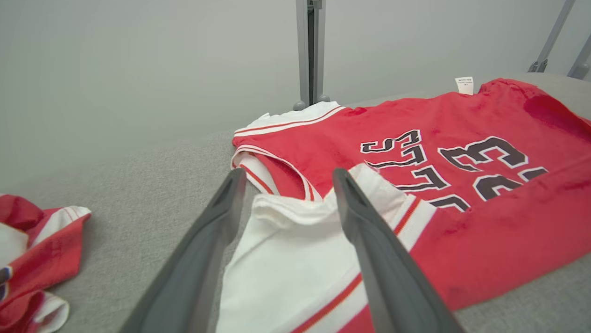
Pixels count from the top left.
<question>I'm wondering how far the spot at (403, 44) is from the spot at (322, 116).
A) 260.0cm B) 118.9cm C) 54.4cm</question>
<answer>C</answer>
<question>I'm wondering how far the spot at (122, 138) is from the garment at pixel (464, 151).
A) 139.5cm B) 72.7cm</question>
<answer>B</answer>
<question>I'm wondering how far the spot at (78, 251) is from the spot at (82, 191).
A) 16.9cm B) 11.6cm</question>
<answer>B</answer>
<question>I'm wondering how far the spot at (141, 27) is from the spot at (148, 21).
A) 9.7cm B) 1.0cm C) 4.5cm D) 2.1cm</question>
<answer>D</answer>
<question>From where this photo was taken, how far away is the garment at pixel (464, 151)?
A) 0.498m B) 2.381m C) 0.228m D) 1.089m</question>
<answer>C</answer>
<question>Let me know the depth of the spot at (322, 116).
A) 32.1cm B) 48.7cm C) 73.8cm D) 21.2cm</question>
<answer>A</answer>
